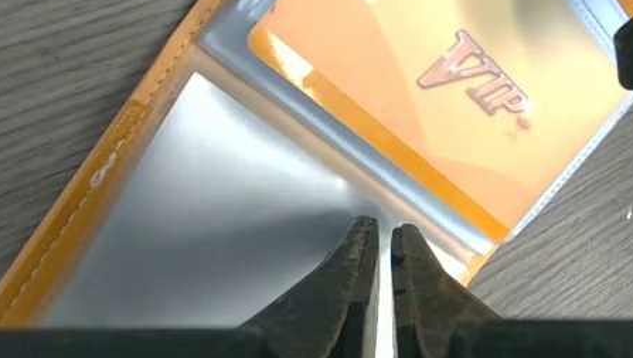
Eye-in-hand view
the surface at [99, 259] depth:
12.7 cm
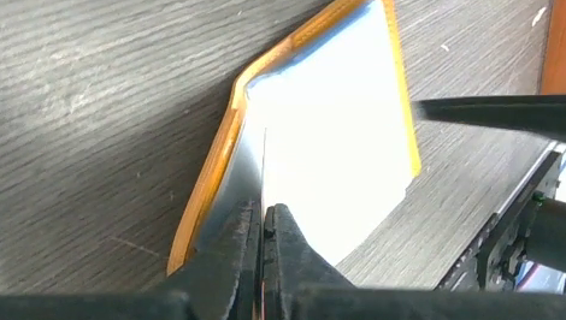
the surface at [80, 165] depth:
13.2 cm
